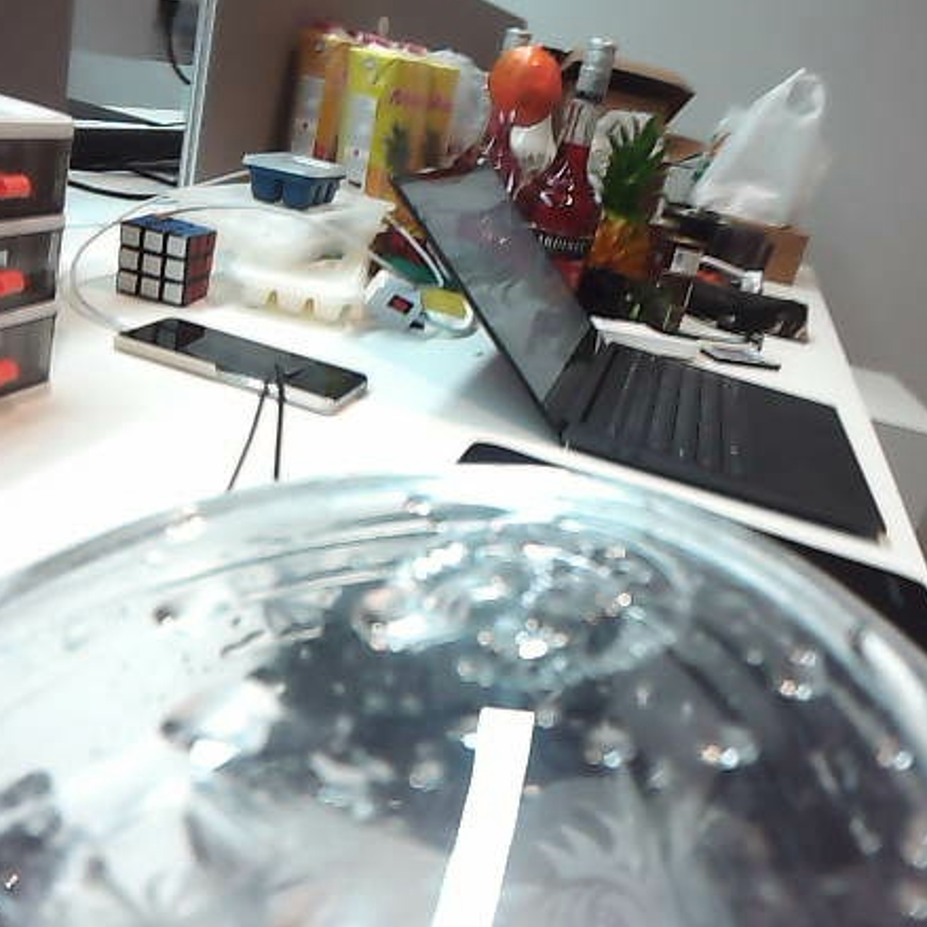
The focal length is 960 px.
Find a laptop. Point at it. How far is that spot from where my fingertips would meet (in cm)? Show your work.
Where the fingertips would meet: pixel (350, 809), depth ~ 9.5 cm
Laptop: pixel (710, 431), depth ~ 73.1 cm
Forward = object depth - fingertip depth = 73.1 - 9.5 = 63.6 cm
Right of the fingertips ~ 21.2 cm
Down from the fingertips ~ -3.3 cm
Total distance = sqrt(forward**2 + right**2 + down**2) = sqrt(63.6**2 + 21.2**2 + (-3.3)**2) = 67.1 cm
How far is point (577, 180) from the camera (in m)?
0.950
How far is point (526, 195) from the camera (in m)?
0.958
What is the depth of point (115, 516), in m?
0.450
